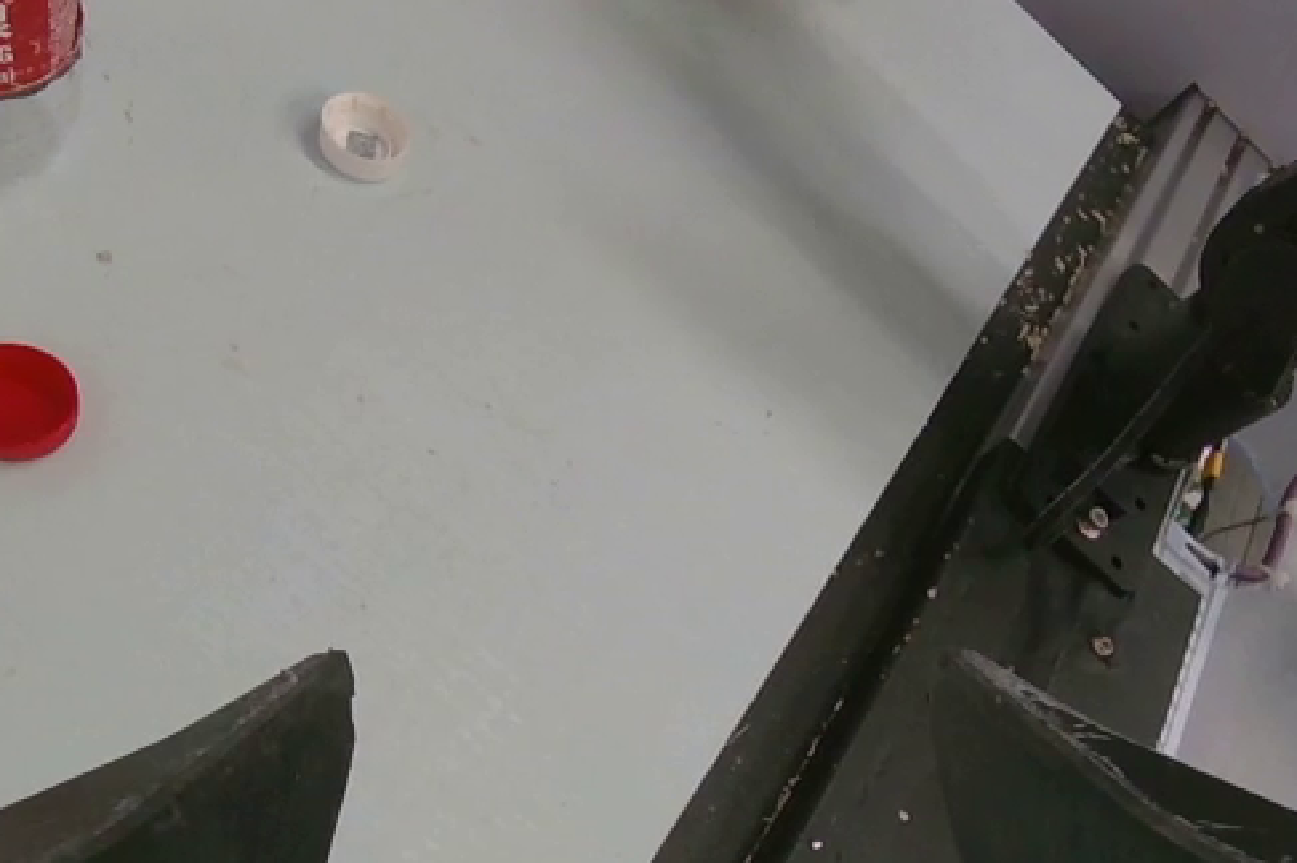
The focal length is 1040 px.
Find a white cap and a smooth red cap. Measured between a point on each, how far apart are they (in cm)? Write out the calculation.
White cap: at (363, 131), depth ≈ 37.2 cm
Smooth red cap: at (9, 395), depth ≈ 28.5 cm
Gap across the image ≈ 13.1 cm
Depth gap = 37.2 - 28.5 = 8.7 cm
Distance = √(gap across the image² + depth gap²) = √(13.1² + 8.7²) = 15.7 cm
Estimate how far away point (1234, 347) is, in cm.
40.9
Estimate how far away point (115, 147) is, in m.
0.333
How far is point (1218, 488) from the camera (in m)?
0.514
